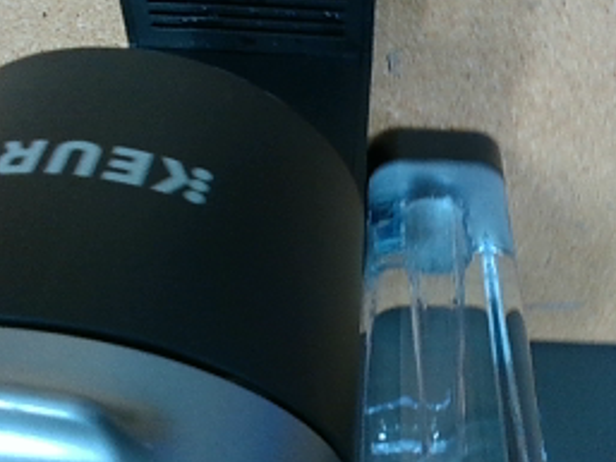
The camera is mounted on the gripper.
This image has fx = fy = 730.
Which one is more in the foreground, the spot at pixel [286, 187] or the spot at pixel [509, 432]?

the spot at pixel [286, 187]

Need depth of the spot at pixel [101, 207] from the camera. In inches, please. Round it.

Roughly 5 inches from the viewpoint.

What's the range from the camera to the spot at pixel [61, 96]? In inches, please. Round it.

About 6 inches.

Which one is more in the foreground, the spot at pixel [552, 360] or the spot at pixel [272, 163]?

The spot at pixel [272, 163].

